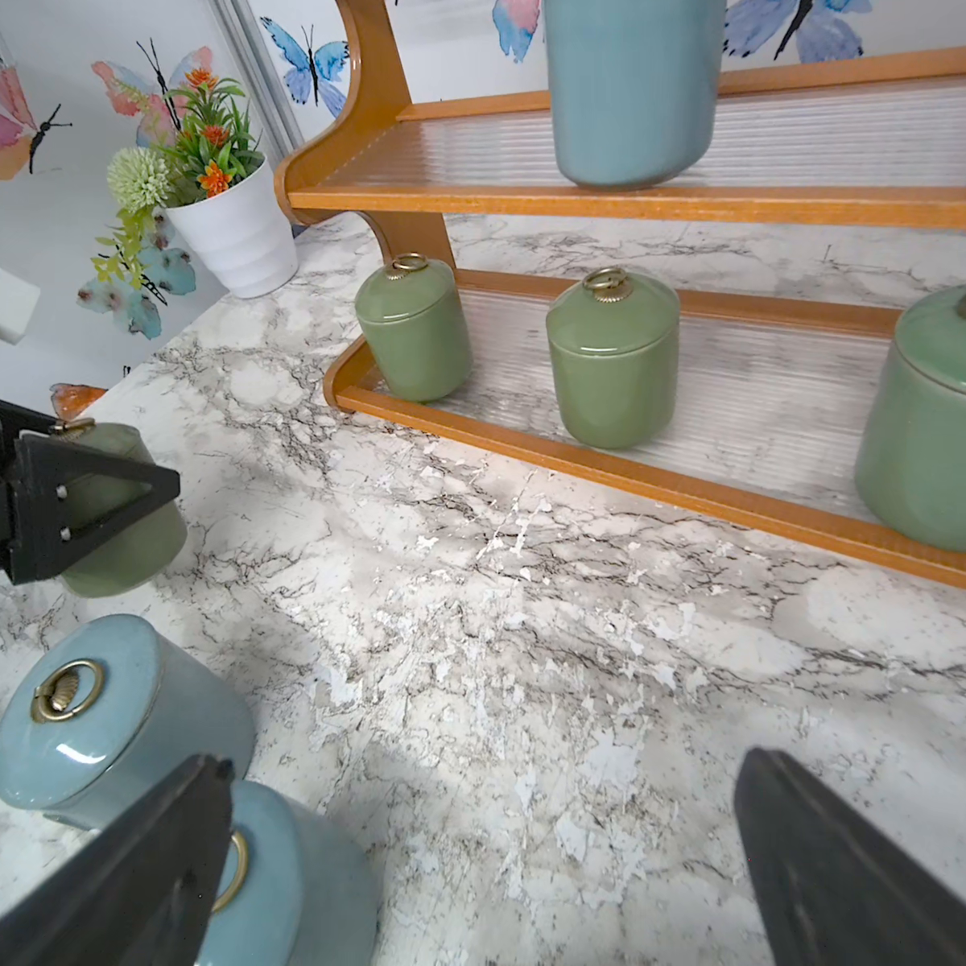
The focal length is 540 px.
Q1. Left/right offset of the pale blue tea canister at 115,706 with respect to the end effector in millimeters? Reply in plain English.
A1. It's 155 mm to the left.

Q2. to point at the green tea canister at 405,303 how must the gripper move in left right and up down
Answer in millimeters. Reply in plain English.
A2. Go 52 mm to the left and 24 mm up.

Q3. How far is the green tea canister at 405,303 beyond where the jaws currently end, along the gripper axis in millimeters? Reply in plain English.
A3. 312 mm more.

